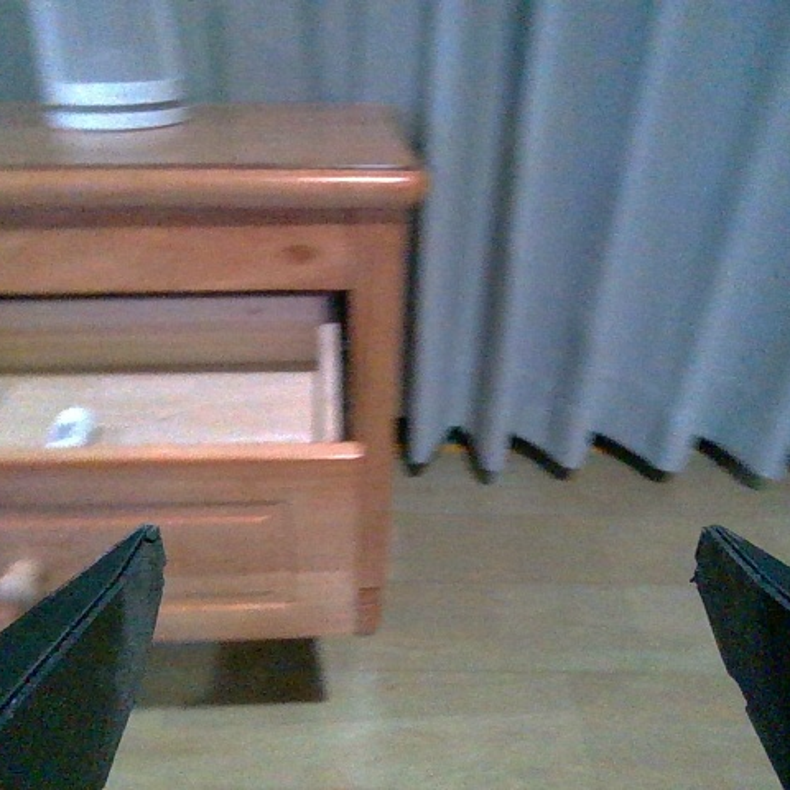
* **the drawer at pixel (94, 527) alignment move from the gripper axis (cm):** left 17; down 18
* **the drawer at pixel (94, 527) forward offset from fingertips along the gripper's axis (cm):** 22
